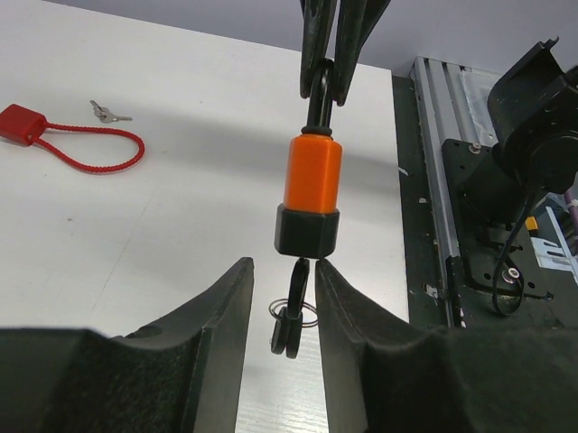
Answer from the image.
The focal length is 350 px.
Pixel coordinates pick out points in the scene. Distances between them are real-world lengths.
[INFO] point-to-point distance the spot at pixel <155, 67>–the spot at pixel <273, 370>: 40.0 centimeters
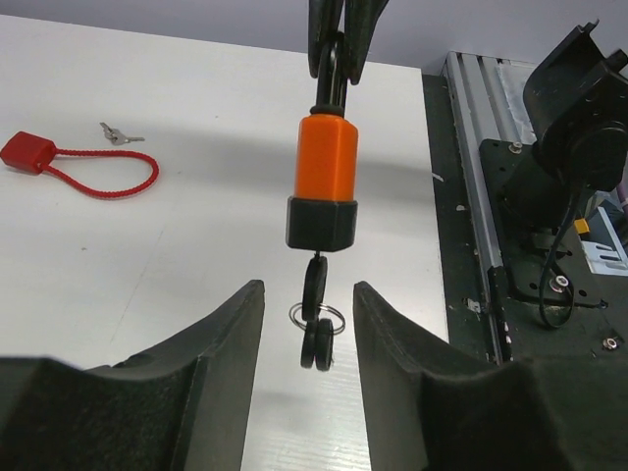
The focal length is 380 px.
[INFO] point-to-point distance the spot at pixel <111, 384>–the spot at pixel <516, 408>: 4.3 centimeters
